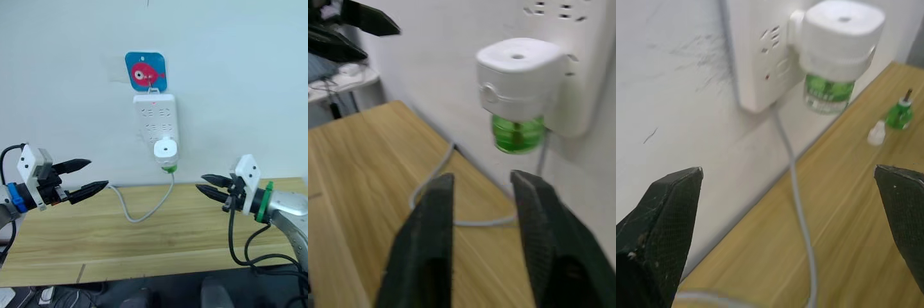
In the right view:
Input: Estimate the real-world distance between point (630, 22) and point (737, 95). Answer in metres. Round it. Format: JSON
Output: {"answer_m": 0.12}
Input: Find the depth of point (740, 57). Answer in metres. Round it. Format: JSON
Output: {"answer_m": 0.20}
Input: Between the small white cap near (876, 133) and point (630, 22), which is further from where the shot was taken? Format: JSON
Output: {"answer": "small white cap near (876, 133)"}
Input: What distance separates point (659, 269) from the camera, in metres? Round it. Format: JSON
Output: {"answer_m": 0.06}
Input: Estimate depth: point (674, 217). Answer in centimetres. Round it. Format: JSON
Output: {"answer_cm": 7}
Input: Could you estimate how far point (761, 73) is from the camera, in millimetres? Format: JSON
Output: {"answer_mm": 225}
